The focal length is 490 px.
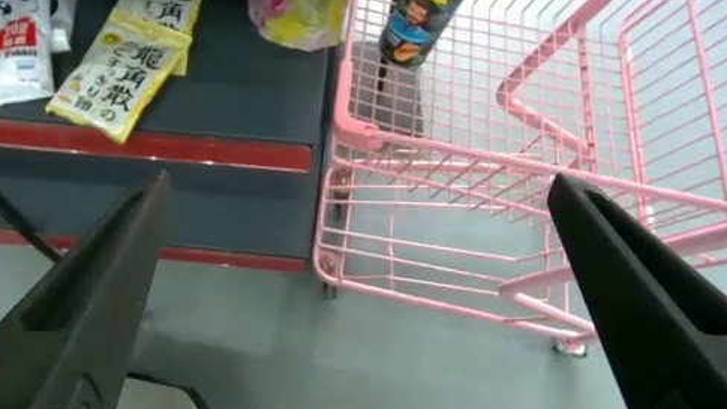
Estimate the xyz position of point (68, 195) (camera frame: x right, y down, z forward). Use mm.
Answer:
(-655, -20, 1040)

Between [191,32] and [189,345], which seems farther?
[189,345]

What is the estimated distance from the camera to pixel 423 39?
58.7 centimetres

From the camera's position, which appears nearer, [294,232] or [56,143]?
[56,143]

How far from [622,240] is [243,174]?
41.02 inches

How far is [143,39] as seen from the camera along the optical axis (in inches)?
27.43

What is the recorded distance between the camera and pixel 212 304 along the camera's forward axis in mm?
1085

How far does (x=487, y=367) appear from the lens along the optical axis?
3.654 feet

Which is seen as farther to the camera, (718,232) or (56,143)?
(56,143)

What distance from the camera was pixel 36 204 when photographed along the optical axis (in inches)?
40.38

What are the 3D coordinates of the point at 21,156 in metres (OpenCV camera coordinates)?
(-0.771, -0.108, 1.047)

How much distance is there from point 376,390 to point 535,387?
1.146 feet

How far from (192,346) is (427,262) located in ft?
1.843

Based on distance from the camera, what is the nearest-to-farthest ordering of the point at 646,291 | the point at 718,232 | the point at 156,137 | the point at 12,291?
1. the point at 646,291
2. the point at 718,232
3. the point at 156,137
4. the point at 12,291

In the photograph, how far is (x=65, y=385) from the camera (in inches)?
2.72

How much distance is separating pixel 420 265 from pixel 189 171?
56.4cm

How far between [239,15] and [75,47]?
0.247 m

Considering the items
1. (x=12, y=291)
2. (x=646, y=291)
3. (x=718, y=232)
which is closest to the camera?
(x=646, y=291)

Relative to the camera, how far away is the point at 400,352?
1.103m

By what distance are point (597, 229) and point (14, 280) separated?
1.267 meters

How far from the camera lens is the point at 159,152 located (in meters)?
0.673

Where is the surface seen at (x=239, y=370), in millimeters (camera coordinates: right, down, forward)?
(-272, 364, 1054)

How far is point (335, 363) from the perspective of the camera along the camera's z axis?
1.081m
